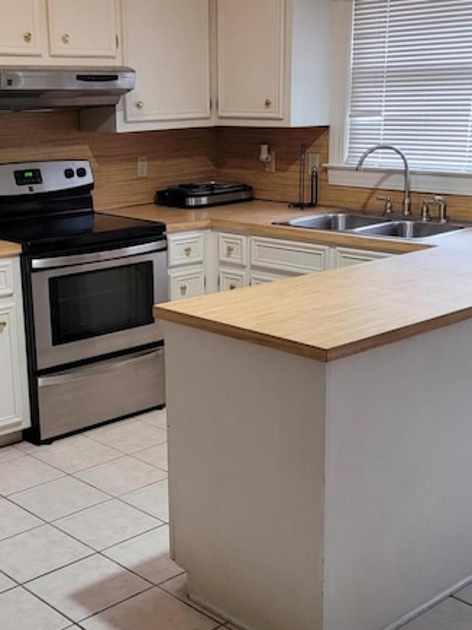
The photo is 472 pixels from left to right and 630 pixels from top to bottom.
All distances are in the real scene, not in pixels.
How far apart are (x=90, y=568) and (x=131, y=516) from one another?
1.29 feet

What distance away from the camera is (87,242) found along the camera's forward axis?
3988 mm

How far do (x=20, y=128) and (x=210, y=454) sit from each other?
2495 mm

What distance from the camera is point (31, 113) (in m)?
4.47

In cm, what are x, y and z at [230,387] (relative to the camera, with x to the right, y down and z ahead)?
(-1, 20, 246)

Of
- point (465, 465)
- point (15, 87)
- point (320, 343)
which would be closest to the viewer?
point (320, 343)

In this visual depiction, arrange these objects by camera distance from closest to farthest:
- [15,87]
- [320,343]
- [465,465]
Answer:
[320,343]
[465,465]
[15,87]

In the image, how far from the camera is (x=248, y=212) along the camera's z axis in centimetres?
480

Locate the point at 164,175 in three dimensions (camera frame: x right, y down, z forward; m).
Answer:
(-0.41, -0.78, 5.15)

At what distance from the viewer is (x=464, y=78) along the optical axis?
4355 mm

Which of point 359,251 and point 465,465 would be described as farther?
point 359,251

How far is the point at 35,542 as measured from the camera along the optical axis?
10.2 ft

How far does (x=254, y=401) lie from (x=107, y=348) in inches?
73.5

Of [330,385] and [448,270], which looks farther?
[448,270]

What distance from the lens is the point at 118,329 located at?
13.8 feet

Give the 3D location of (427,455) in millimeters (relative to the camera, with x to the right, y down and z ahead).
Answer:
(534, 394, 2577)

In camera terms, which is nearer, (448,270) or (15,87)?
(448,270)

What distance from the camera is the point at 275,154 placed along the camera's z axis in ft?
16.8

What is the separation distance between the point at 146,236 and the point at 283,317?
6.14ft

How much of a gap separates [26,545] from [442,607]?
4.56ft

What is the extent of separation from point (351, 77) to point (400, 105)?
33 cm

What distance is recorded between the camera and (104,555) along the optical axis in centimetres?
302

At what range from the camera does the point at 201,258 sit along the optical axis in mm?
4592
